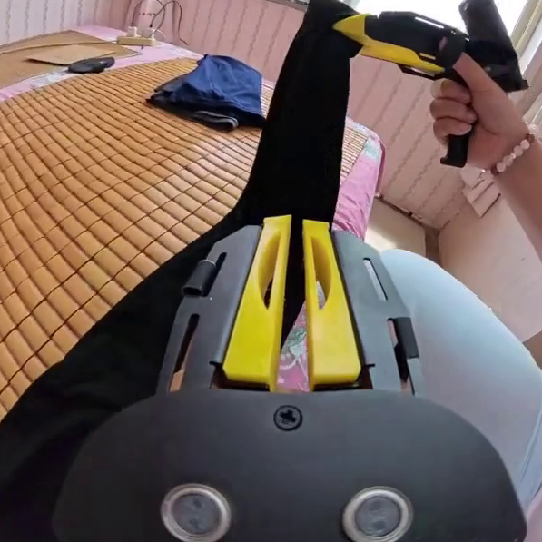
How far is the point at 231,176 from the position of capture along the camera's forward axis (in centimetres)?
47.6

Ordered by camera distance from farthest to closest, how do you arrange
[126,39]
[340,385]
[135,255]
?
[126,39] → [135,255] → [340,385]

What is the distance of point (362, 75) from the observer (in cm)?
120.6

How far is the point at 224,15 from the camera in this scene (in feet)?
3.956

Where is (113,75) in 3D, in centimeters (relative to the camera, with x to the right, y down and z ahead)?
(-57.9, -63.3, 62.3)

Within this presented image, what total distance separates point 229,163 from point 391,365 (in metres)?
0.513

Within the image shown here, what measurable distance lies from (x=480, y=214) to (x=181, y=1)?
8.997 ft

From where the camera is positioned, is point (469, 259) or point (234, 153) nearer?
point (234, 153)

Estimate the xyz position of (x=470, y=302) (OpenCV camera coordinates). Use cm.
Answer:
(26.9, 5.7, 28.5)

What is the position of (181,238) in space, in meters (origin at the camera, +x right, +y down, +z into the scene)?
(-0.133, -0.044, 0.364)

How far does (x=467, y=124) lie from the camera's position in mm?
151

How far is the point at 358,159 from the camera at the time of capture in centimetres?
71.2

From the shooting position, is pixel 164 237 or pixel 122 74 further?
pixel 122 74

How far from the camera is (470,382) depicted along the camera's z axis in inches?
9.07

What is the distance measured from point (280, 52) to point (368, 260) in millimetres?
1865

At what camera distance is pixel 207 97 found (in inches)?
22.23

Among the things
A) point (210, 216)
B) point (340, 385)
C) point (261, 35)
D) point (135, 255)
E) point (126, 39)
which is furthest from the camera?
point (261, 35)

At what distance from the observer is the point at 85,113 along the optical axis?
1.537 feet

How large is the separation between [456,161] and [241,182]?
37.9 cm

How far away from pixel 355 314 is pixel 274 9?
1.958 meters

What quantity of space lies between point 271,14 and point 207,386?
198.0 centimetres

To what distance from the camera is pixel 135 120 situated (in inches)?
19.95

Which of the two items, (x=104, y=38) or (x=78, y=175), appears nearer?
(x=78, y=175)
